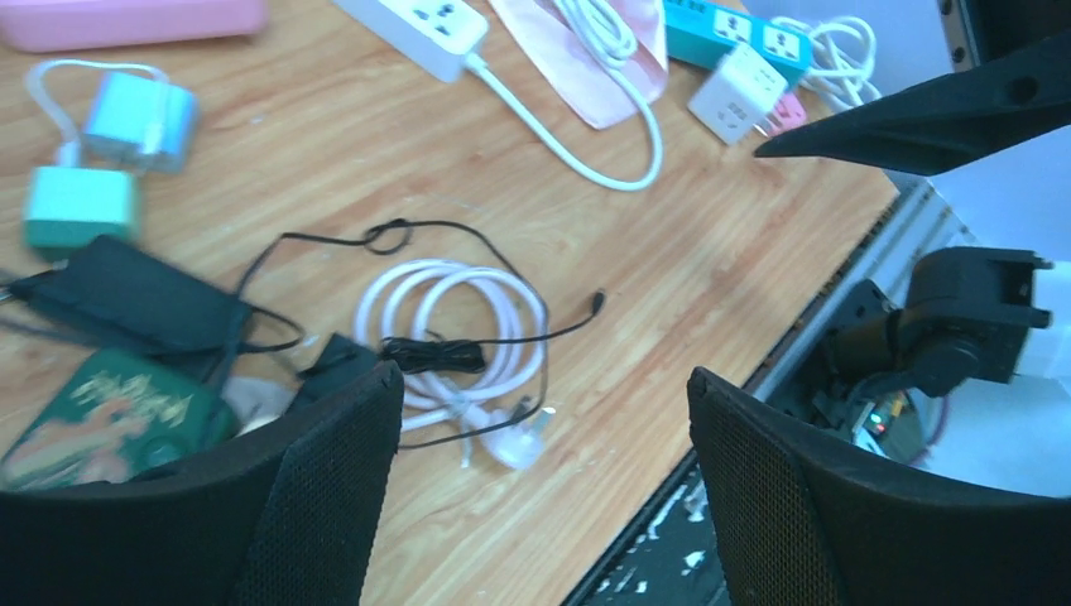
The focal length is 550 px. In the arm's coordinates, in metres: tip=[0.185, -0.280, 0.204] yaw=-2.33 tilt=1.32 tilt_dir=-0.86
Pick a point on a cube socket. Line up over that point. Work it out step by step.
Cube socket: pixel (78, 212)
Where the gripper would land: (423, 469)
Error right in the picture ≈ -0.188 m
Error up in the picture ≈ 0.104 m
Picture right, in the arm's axes = (cos(yaw), sin(yaw)) = (cos(-2.33), sin(-2.33)) = (-0.688, -0.725)
Picture up, in the arm's axes = (-sin(yaw), cos(yaw)) = (0.725, -0.688)
Move = error right × picture right + error up × picture up = -0.188 × (-0.688, -0.725) + 0.104 × (0.725, -0.688) = (0.205, 0.065) m
New position = tip + move = (0.185, -0.280) + (0.205, 0.065) = (0.390, -0.215) m
Distance to move = √(0.205² + 0.065²) = 0.215 m
Lined up before moving (within 0.02 m)? 0.215 ≥ 0.02, so no
